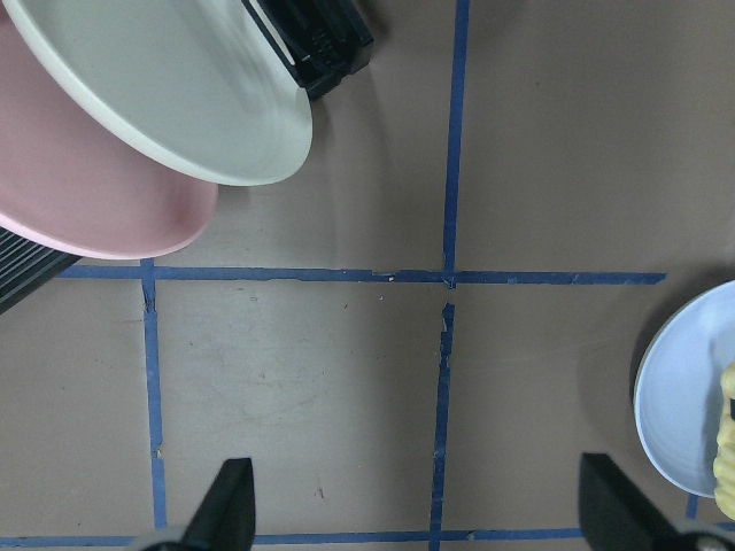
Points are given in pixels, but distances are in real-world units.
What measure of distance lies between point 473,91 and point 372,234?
0.14 meters

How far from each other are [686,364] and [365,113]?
350 mm

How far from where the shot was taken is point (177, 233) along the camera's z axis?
327 mm

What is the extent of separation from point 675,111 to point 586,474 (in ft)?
1.26

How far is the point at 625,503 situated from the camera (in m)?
0.12

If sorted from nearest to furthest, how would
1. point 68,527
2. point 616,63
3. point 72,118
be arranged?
point 72,118
point 616,63
point 68,527

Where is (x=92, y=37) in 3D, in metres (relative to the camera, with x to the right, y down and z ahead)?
(-0.132, -0.114, 0.252)

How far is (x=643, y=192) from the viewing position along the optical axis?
0.43 m

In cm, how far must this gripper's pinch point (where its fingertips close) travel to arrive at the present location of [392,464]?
32.4

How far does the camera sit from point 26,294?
406mm

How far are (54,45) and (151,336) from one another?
260 millimetres

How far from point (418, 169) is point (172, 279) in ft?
0.70

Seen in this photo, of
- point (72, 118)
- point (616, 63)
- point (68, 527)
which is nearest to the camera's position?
point (72, 118)

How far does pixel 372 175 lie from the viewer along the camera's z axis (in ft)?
1.37

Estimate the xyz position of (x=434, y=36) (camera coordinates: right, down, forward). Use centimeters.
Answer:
(4.8, -18.2, 40.0)

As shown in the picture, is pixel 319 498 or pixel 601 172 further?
pixel 319 498

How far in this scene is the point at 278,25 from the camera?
14.27 inches

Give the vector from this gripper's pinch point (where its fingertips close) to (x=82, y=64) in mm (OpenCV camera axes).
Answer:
(-138, -150, 71)

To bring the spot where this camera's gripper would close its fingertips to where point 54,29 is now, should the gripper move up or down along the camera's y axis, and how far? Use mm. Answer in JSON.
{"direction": "up", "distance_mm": 163}

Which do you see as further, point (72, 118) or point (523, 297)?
point (523, 297)

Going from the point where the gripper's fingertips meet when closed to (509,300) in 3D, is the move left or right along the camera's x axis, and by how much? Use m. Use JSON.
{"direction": "right", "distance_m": 0.103}

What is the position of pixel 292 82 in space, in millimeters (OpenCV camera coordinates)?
(-54, -136, 370)

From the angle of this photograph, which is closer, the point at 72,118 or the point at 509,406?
the point at 72,118

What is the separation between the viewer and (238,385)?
1.453ft

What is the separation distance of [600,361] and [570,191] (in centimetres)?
15.0

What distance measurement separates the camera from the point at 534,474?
47.7 centimetres

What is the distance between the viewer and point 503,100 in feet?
1.36
